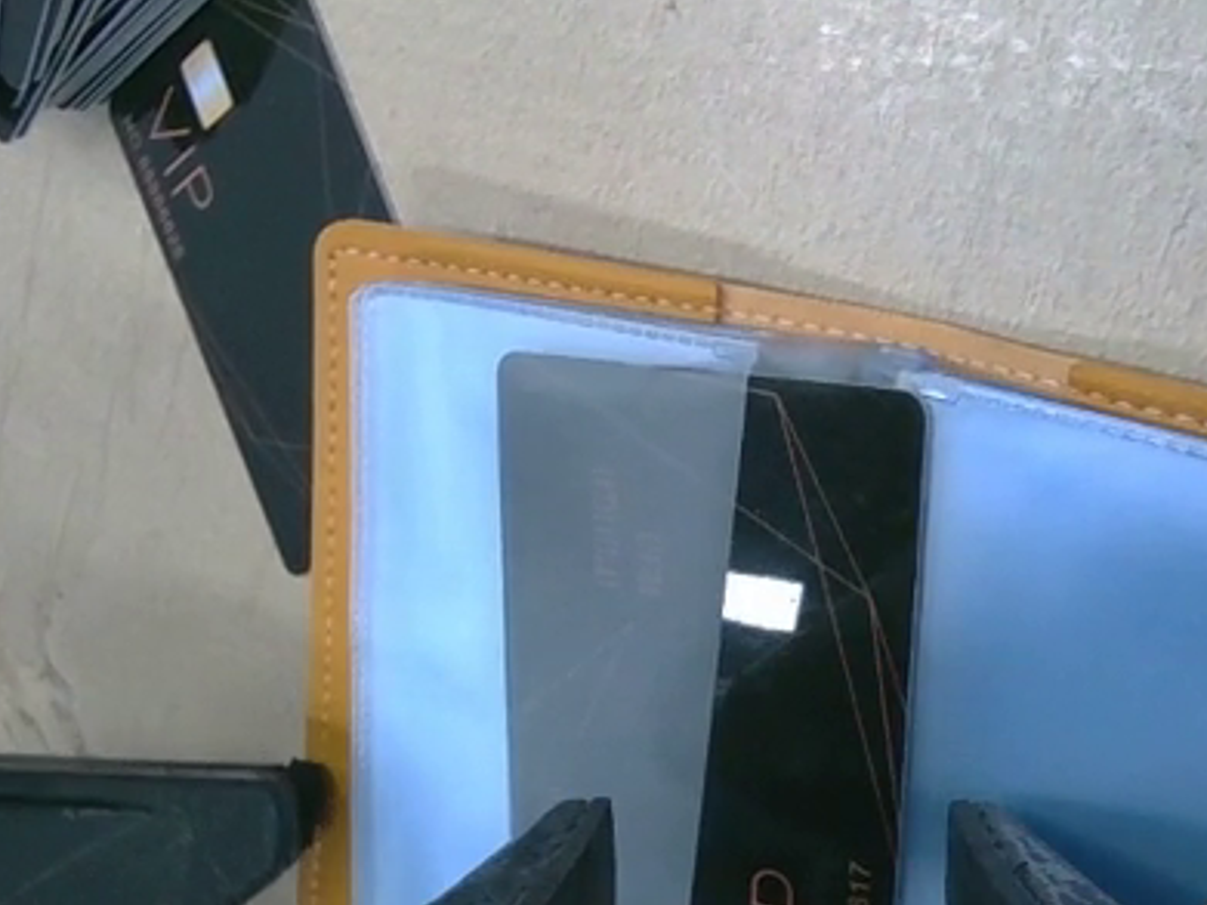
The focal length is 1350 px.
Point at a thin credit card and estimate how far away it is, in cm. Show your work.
Position in the image: (797, 860)
Opposite edges: (710, 714), (906, 735)
Span in pixels = sqrt((906 - 710)^2 + (735 - 714)^2) = 197 px
Actual span: about 2.4 cm
Depth = focal length * actual span / span in pixels = 1350 * 2.4 / 197 = 16.4 cm
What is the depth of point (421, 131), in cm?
18.7
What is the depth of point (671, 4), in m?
0.160
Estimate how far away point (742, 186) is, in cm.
16.1
